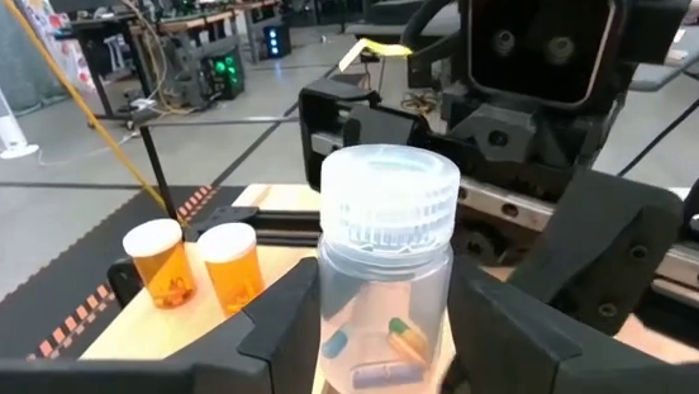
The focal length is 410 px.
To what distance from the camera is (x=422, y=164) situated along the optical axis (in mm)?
87

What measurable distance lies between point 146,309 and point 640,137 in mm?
3212

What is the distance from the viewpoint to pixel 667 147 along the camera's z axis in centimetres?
261.7

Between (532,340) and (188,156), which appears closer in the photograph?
(532,340)

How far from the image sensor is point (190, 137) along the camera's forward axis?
355.2 cm

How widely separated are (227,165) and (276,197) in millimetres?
2479

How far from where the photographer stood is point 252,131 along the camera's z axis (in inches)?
138.63

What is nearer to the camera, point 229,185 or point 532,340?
point 532,340

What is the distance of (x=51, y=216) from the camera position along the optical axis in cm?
250.8

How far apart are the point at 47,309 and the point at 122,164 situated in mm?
1758

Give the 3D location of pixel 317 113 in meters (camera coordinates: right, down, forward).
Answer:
(-0.015, -0.037, 0.186)

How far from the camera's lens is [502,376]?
0.240 feet

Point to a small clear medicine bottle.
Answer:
[386, 294]

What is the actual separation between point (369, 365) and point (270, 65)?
5794 mm

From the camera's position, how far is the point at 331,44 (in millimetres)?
5934

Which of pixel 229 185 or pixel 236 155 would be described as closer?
pixel 229 185

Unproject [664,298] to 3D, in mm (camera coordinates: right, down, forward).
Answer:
(106, 34, 138)

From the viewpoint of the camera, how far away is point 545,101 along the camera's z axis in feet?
0.47
